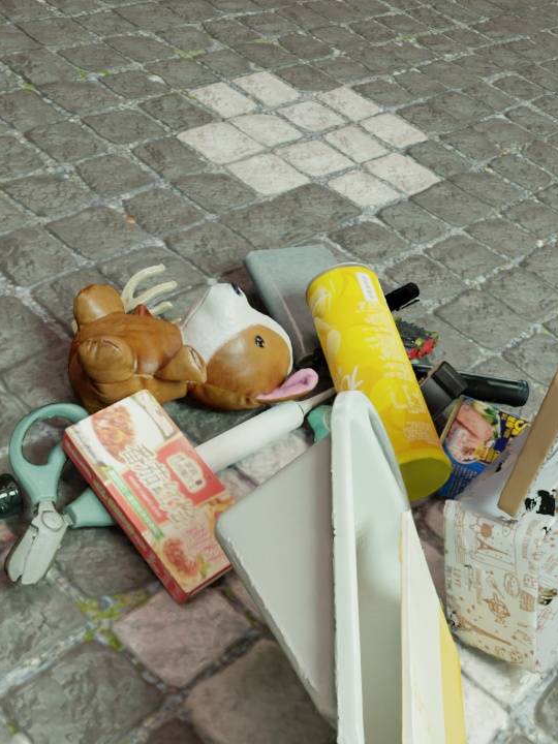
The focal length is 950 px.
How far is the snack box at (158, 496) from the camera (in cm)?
70.2
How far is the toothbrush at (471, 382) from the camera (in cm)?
89.9
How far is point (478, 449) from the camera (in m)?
0.79
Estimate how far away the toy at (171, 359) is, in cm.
80.1
